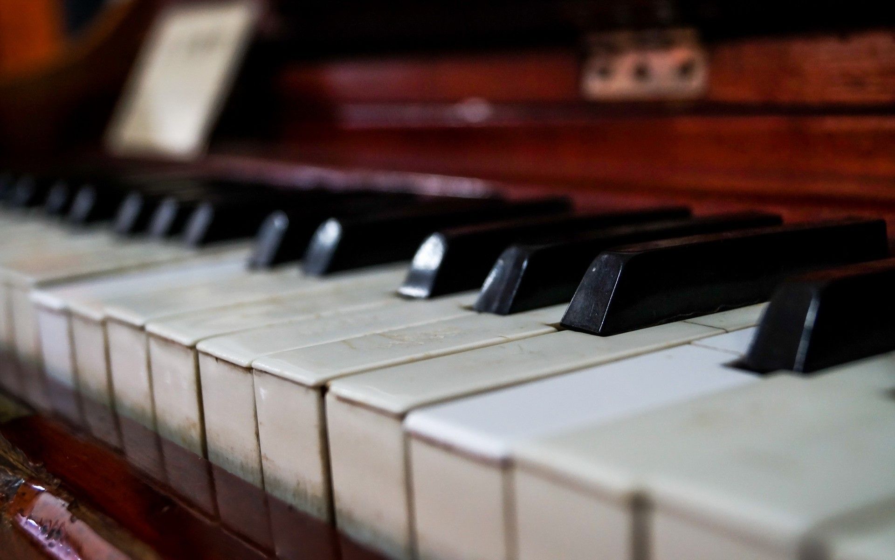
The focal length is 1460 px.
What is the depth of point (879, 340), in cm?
26.4
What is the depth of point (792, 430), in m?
0.226
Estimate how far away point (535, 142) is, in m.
0.454
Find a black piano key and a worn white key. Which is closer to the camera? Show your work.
Black piano key: pixel (710, 272), depth ≈ 30.3 cm
Worn white key: pixel (445, 386), depth ≈ 25.5 cm
Depths: 25.5 < 30.3
Closer: worn white key
